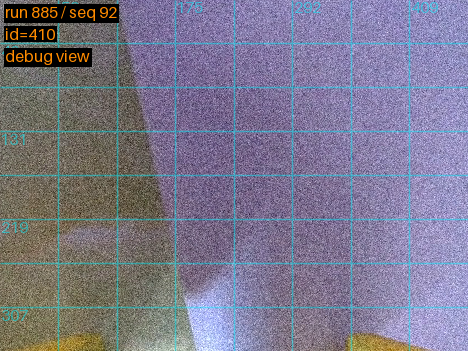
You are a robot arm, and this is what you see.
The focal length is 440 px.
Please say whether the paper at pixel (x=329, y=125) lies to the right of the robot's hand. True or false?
True
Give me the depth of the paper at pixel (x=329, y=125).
89 mm
